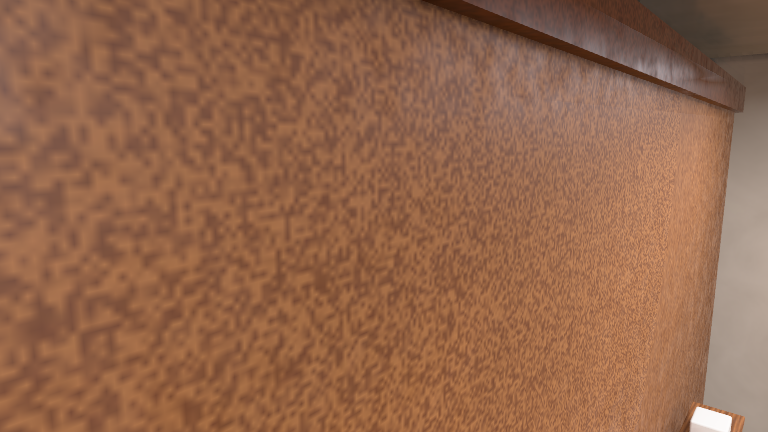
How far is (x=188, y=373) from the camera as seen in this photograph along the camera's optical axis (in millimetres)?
330

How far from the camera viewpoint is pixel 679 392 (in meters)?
1.986

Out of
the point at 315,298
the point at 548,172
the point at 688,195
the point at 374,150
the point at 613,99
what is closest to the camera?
the point at 315,298

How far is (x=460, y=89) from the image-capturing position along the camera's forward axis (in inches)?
21.51

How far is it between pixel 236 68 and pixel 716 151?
2316mm

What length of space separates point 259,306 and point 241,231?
60 mm

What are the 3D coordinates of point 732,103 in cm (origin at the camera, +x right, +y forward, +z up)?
(146.9, 210.1, 47.4)

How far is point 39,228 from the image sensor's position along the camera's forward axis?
0.843ft

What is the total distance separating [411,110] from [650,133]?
95.8 centimetres

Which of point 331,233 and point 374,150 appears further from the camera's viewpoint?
point 374,150

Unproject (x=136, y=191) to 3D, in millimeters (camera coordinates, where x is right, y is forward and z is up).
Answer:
(-145, 292, 14)

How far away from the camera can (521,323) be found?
736 millimetres

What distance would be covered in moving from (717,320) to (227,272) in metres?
3.354

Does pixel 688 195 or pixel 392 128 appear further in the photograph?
pixel 688 195

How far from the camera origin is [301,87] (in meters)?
0.378

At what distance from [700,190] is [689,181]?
256mm

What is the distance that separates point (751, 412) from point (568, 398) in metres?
2.735

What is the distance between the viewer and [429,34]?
493 millimetres

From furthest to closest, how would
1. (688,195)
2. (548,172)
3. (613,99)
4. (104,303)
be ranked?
1. (688,195)
2. (613,99)
3. (548,172)
4. (104,303)

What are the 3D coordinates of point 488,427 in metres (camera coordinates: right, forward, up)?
(0.144, 0.686, -0.291)

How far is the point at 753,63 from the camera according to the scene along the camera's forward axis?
267.9 cm

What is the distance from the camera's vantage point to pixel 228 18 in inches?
12.84
